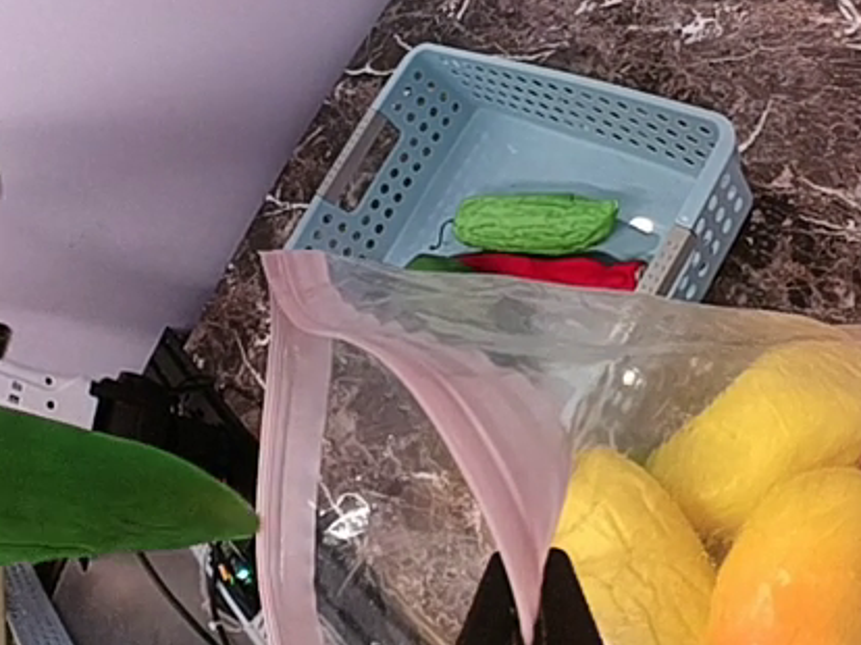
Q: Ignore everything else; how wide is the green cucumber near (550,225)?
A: 3.9 cm
